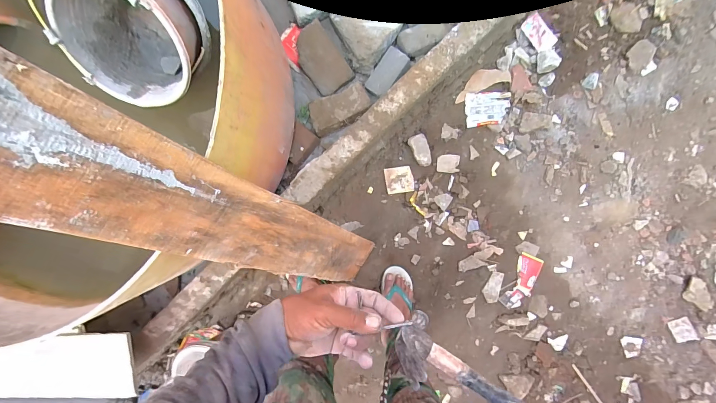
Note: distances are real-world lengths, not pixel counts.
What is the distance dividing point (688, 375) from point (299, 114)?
167.9 cm

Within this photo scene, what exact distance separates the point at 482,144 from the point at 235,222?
0.927 m

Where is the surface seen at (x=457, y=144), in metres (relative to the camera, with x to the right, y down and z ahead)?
(0.364, -0.207, 1.190)

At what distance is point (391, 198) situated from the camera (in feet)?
3.932

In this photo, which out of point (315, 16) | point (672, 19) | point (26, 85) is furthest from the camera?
point (672, 19)

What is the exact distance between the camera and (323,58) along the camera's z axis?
0.989m

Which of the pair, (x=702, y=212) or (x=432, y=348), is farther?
(x=702, y=212)

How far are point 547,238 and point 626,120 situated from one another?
1.646 ft

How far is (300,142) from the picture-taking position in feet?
3.302

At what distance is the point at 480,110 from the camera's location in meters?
1.171

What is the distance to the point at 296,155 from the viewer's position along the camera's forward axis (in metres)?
1.002

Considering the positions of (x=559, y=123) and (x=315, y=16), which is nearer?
(x=315, y=16)

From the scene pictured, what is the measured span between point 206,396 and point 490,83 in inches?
48.07

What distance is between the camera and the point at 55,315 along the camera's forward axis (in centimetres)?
75.8

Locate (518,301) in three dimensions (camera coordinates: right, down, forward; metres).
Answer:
(0.593, 0.372, 1.206)

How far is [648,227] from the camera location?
118.0 centimetres

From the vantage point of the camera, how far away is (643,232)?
1179 millimetres

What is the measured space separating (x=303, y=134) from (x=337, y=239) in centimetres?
34.3

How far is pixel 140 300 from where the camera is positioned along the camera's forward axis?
1.074m

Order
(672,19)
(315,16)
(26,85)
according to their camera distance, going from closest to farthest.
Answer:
(26,85)
(315,16)
(672,19)

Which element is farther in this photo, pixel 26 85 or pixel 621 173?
pixel 621 173

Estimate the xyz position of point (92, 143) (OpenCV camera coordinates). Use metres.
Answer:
(-0.325, -0.071, 0.396)

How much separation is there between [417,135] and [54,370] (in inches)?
51.51
